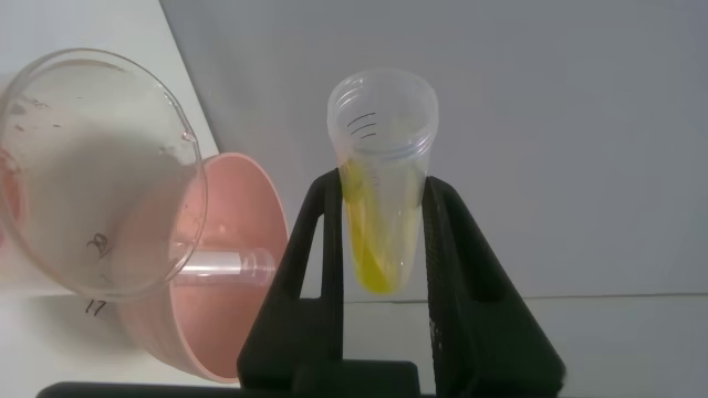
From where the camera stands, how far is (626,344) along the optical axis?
16.22 inches

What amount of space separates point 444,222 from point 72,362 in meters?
0.218

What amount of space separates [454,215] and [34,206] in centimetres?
20.5

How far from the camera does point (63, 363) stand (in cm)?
19.0

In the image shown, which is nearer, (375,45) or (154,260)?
(154,260)

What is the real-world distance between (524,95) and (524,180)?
0.080 meters

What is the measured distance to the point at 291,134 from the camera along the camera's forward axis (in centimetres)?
32.9

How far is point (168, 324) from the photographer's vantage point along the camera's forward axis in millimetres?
174

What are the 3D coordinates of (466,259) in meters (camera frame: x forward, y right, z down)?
(0.090, 0.029, 0.014)

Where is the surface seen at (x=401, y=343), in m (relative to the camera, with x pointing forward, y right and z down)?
(0.470, 0.065, 0.184)

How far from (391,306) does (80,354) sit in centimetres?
31.2

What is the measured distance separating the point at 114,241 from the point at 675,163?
42.8 centimetres

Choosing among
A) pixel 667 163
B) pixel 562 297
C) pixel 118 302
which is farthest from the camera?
pixel 562 297

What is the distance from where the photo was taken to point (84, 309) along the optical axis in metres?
0.204

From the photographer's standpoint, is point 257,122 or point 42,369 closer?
point 42,369

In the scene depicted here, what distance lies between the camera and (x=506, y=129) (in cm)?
30.2

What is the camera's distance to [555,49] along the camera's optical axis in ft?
0.870

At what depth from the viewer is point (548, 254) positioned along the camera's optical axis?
0.368 m

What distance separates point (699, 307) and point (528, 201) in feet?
0.790

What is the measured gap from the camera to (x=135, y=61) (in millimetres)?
256

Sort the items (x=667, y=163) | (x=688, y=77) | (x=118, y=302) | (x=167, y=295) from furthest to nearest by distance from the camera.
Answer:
1. (x=667, y=163)
2. (x=688, y=77)
3. (x=118, y=302)
4. (x=167, y=295)

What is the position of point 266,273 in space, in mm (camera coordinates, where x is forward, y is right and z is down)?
(291, -69, 57)
